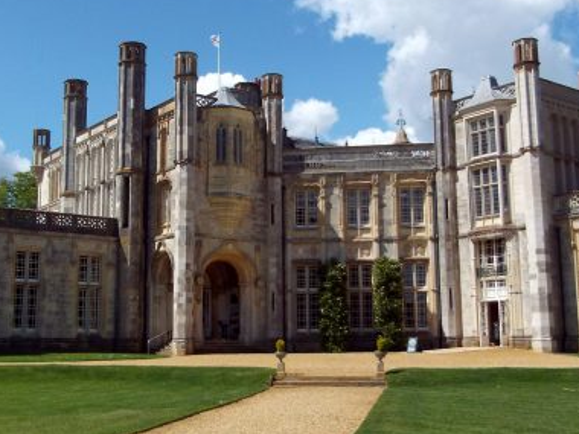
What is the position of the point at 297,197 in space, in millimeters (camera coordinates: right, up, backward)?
(412, 1019, -41844)

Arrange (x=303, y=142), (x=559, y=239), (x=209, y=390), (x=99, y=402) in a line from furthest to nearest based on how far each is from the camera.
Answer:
(x=303, y=142) → (x=559, y=239) → (x=209, y=390) → (x=99, y=402)

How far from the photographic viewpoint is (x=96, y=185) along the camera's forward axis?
45932 mm

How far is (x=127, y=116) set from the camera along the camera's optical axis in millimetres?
41572

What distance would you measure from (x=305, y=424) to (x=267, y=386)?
8.25 metres

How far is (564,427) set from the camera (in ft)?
46.6

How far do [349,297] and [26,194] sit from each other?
35.6 metres

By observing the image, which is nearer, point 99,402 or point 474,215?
point 99,402

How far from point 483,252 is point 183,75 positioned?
1661 centimetres

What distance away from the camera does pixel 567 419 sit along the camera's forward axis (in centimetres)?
1528

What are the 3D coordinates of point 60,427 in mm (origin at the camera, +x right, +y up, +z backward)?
(-4098, -3758, -14331)

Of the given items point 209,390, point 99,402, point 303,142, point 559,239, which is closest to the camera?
point 99,402

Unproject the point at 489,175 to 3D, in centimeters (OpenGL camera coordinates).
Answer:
(938, 193, -3880)

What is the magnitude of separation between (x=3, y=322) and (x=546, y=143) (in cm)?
2609

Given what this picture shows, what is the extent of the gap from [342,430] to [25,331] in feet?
86.4

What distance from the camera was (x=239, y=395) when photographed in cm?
2119

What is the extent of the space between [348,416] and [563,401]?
5262 mm

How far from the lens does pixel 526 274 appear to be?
121ft

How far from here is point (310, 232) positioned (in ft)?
135

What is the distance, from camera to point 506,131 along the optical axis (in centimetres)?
3843

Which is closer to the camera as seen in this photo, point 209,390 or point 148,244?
point 209,390

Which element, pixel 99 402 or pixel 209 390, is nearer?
pixel 99 402

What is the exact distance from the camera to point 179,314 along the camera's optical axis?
3759 cm
